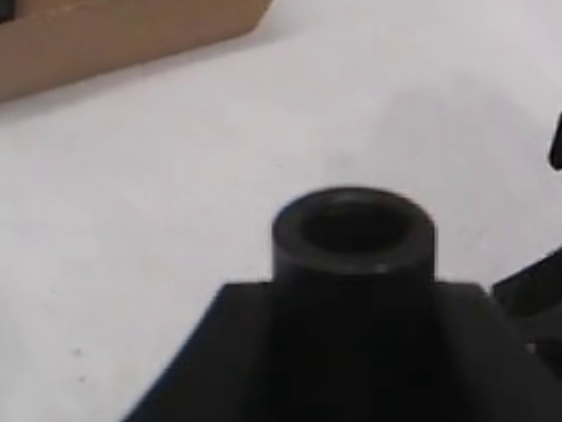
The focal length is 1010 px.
Input: Quick one: depth of the black sleeve seen at column 355, row 340? (in m) Return JSON.
Output: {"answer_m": 0.104}
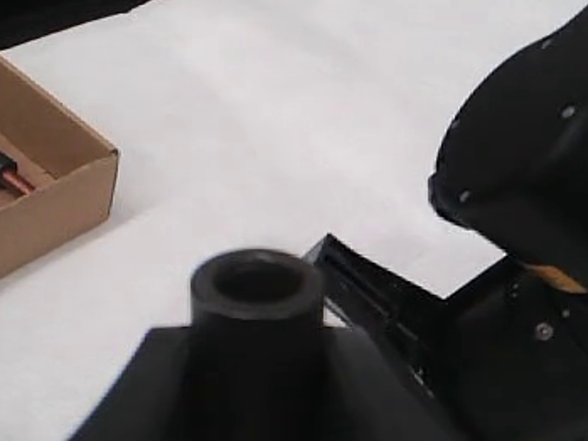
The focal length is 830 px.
Input: Quick one: depth of point column 24, row 64? (in m) Return JSON.
Output: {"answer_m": 0.548}
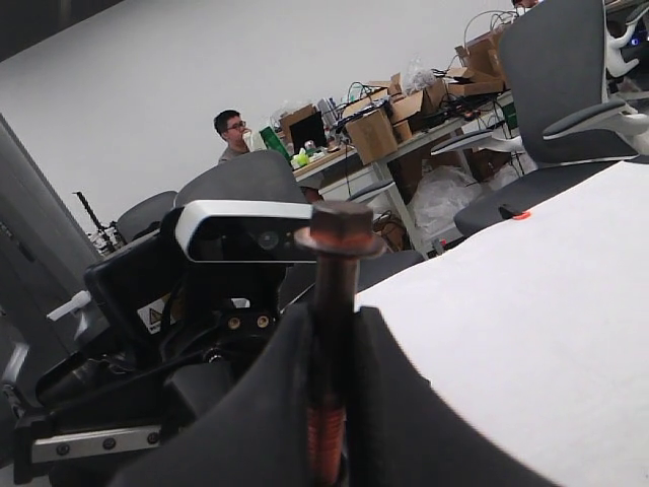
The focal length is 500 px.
Input: Quick one: depth of the copper-coloured bolt seen at column 333, row 255? (in m) Return JSON.
Output: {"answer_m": 0.103}
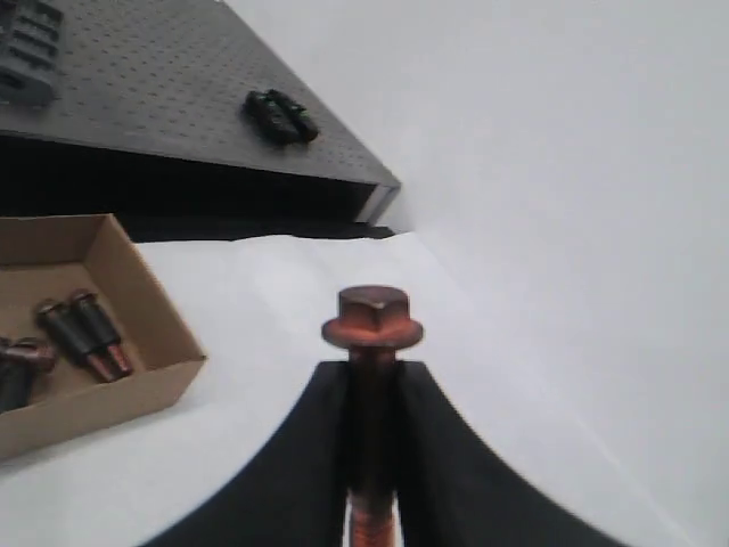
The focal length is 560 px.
Input: Quick one: depth of point column 81, row 57? (in m) Return JSON.
Output: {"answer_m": 0.592}
